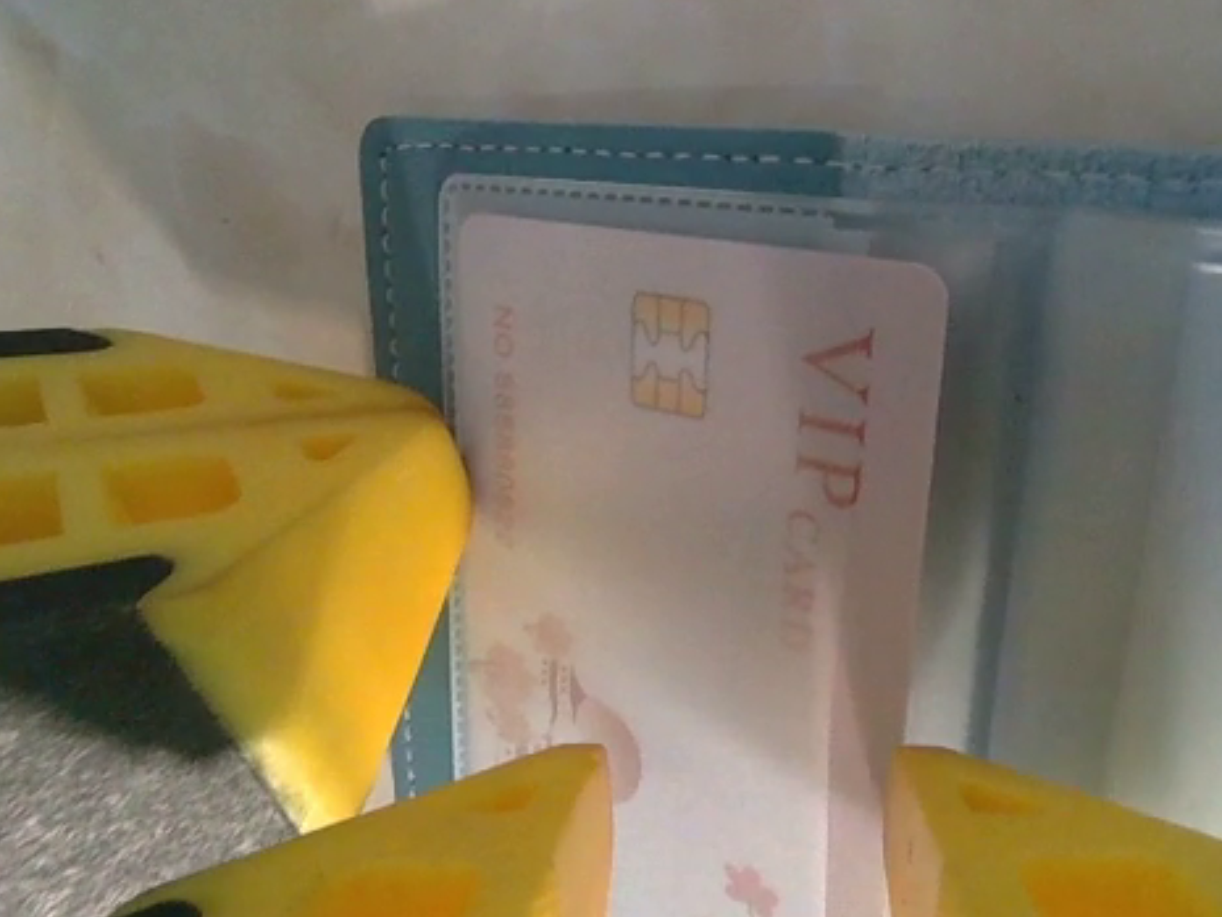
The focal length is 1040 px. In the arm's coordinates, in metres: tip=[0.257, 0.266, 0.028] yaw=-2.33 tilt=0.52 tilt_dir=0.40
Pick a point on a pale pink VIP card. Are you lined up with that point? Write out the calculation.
Pale pink VIP card: pixel (695, 529)
Going straight down, the gripper lands at: (793, 747)
Error right in the image ~ -0.011 m
Error up in the image ~ 0.020 m
Image right, in the arm's axes = (cos(yaw), sin(yaw)) = (cos(-2.33), sin(-2.33)) = (-0.688, -0.725)
Image up, in the arm's axes = (-sin(yaw), cos(yaw)) = (0.725, -0.688)
Move = error right * image right + error up * image up = -0.011 * (-0.688, -0.725) + 0.020 * (0.725, -0.688) = (0.022, -0.006) m
Target = tip + move = (0.257, 0.266) + (0.022, -0.006) = (0.279, 0.260) m
Length of the move = sqrt(0.022**2 + (-0.006)**2) = 0.023 m
Lined up (within 0.02 m)? 0.023 >= 0.02, so no
